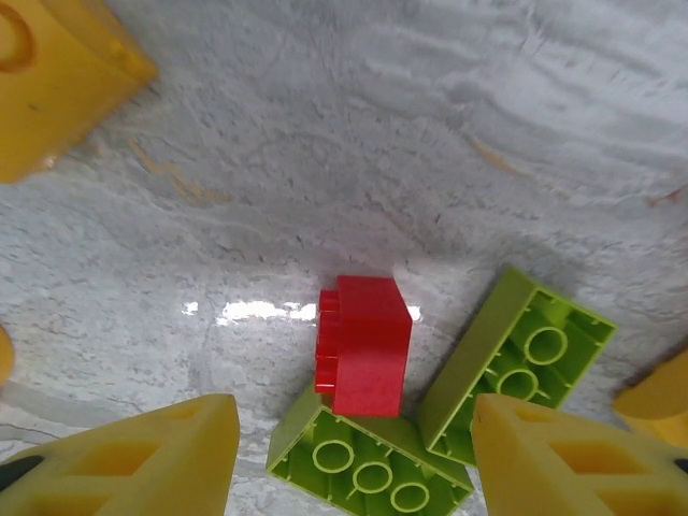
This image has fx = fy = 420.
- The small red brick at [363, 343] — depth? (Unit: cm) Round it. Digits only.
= 11
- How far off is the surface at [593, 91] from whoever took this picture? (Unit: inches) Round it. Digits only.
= 5
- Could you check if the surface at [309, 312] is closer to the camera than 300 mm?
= yes
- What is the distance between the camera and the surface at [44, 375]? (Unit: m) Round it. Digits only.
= 0.14
